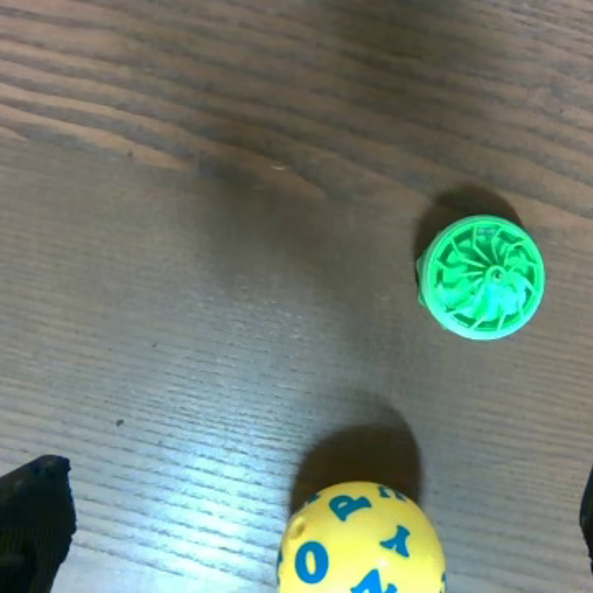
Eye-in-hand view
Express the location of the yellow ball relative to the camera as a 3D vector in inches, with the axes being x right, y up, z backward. (0.6, -3.4, -7.4)
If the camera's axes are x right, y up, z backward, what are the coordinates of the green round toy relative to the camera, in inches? (2.6, 0.3, -8.7)
